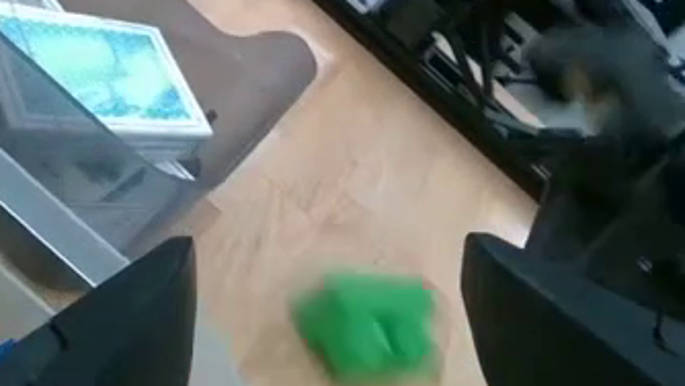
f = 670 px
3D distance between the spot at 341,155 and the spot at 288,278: 12.2 cm
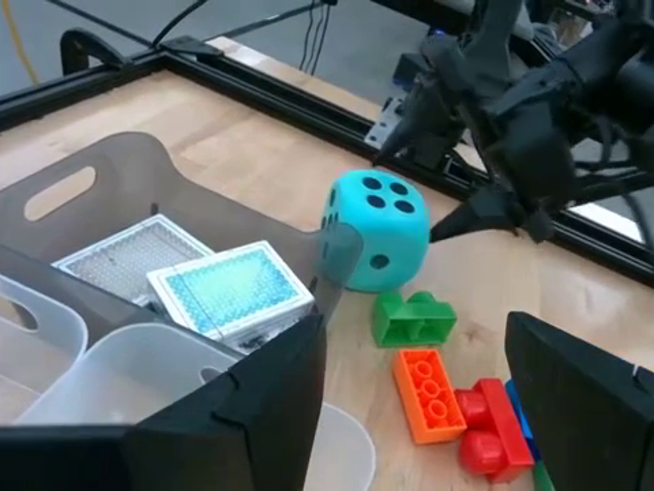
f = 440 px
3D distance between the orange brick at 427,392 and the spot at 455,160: 35.0 cm
